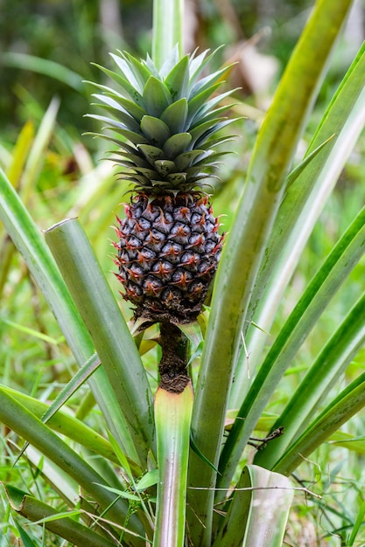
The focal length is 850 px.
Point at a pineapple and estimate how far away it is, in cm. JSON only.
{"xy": [166, 180], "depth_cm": 79.9}
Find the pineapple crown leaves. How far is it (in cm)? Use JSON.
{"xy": [164, 121], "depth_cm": 79.5}
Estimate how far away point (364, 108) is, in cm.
87.0
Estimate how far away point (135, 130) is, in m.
0.817
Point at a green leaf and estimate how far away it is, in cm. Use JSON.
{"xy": [105, 329], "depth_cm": 73.0}
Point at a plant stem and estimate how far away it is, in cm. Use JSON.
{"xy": [173, 358], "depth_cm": 81.3}
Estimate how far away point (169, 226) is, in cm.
78.9
